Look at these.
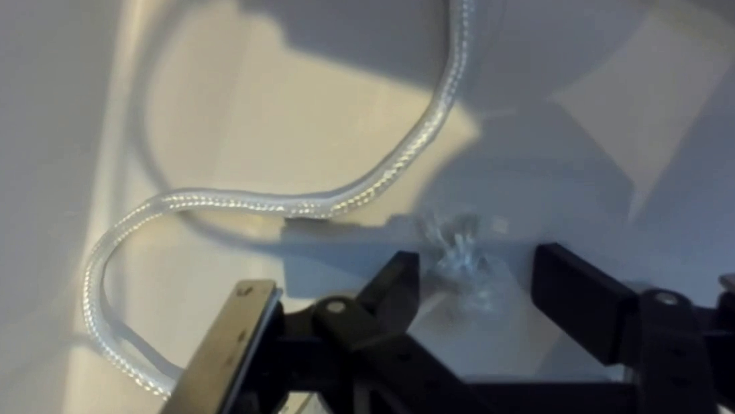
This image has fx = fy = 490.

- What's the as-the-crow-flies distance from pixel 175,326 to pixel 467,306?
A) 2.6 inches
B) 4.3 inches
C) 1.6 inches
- B
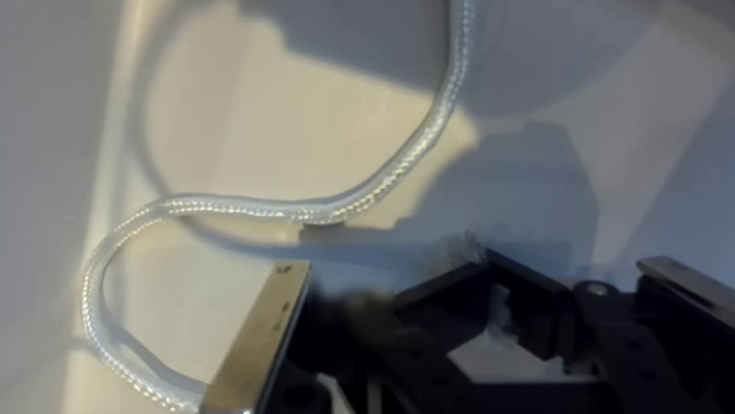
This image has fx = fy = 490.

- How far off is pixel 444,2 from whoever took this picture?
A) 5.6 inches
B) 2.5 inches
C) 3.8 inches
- A
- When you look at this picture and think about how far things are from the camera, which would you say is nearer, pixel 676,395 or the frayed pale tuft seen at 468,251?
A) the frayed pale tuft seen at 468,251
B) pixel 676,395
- B
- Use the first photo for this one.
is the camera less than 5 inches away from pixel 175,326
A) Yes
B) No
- B
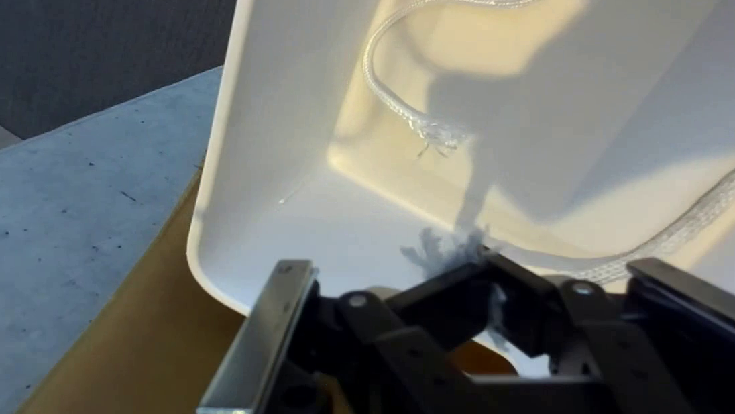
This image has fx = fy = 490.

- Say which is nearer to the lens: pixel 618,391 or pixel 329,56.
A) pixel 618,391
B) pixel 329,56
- A
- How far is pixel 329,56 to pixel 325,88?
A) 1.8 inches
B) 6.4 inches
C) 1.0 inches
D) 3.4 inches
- C
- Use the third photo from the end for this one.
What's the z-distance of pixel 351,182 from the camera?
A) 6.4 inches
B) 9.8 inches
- A
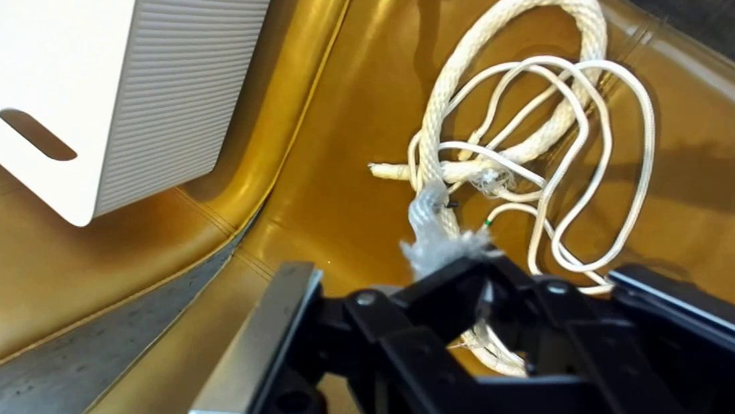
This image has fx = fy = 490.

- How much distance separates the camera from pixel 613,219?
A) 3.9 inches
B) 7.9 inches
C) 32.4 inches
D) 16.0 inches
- D
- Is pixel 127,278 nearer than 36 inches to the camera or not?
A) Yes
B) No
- A
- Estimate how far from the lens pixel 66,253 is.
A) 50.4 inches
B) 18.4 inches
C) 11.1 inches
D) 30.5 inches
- B
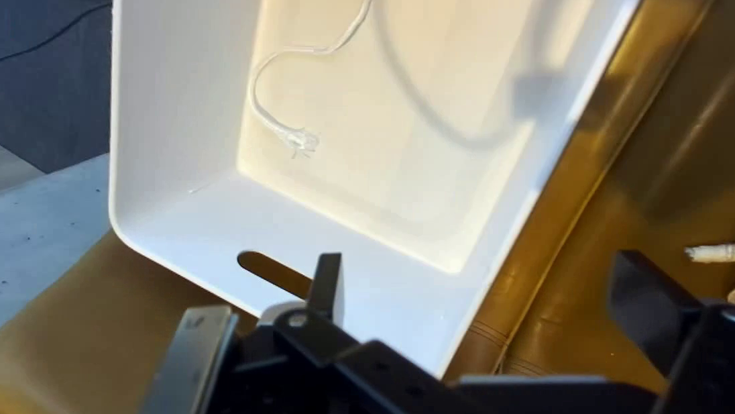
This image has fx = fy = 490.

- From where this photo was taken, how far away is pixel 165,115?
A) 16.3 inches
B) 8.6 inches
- A
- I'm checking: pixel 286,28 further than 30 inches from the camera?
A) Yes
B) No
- B
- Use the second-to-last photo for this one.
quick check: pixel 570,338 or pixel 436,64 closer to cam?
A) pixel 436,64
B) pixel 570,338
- B
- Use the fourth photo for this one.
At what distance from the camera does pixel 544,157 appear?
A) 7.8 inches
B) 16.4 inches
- B
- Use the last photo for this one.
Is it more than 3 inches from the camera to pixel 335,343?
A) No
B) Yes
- B
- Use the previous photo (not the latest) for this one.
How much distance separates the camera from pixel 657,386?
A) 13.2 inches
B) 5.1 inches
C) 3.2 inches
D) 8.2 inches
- C
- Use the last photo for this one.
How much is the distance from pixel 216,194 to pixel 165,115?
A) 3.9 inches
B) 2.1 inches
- A
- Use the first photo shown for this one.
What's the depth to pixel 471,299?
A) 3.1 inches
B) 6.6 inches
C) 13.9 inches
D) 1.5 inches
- B
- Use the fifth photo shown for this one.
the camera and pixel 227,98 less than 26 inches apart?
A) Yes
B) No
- A
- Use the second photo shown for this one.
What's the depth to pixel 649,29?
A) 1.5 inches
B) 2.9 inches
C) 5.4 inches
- C
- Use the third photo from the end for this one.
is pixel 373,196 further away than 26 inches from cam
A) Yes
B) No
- B
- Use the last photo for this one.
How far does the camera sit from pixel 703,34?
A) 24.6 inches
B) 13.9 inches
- B
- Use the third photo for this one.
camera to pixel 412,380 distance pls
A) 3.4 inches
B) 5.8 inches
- A
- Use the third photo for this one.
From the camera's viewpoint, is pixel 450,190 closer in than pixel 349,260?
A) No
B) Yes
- A
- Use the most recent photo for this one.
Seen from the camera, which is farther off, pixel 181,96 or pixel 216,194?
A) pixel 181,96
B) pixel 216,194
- B
